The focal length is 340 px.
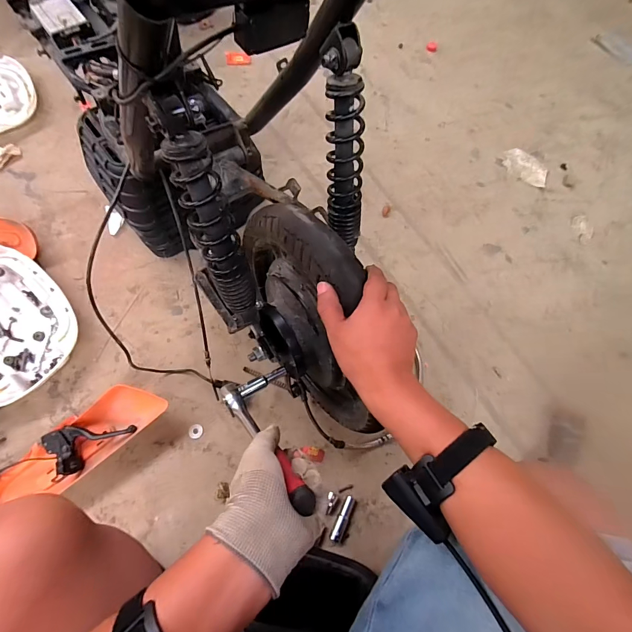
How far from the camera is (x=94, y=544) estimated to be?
0.295m

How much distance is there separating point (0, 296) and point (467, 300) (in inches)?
42.85

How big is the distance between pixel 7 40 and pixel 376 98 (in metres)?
1.214

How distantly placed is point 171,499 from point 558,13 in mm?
2048

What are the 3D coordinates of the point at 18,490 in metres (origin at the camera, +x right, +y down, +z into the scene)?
(-0.553, 0.325, 0.640)

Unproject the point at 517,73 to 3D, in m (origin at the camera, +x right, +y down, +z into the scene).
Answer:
(0.666, -0.801, 1.136)

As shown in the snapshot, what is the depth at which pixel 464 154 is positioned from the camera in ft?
3.334

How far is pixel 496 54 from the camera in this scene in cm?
119.1

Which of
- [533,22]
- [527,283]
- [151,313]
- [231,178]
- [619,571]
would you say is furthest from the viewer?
[533,22]

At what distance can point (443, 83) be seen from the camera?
1.116 m

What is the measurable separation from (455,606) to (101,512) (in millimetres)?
631

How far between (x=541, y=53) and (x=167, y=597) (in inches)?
66.93

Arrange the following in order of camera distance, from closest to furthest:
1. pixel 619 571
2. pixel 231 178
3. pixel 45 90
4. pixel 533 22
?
1. pixel 619 571
2. pixel 231 178
3. pixel 45 90
4. pixel 533 22

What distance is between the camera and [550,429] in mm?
774

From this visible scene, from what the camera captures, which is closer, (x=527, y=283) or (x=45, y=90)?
(x=527, y=283)

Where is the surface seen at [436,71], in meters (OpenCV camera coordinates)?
(0.398, -0.808, 1.137)

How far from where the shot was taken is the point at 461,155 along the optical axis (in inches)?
39.95

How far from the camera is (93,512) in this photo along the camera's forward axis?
645mm

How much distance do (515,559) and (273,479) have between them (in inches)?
7.58

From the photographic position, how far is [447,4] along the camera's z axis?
1.314m

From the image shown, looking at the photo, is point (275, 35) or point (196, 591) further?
point (275, 35)

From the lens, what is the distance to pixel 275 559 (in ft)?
0.846
